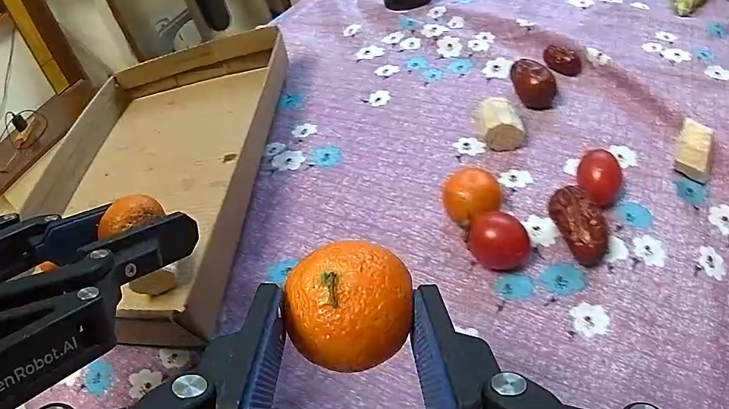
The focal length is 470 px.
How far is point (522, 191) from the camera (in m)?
0.265
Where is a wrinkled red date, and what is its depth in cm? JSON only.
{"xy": [579, 221], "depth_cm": 21.4}
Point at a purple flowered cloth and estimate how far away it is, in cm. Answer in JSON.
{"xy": [683, 306], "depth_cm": 18.1}
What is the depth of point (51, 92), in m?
1.860
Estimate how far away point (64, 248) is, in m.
0.168
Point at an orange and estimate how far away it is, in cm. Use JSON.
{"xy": [347, 303], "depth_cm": 10.7}
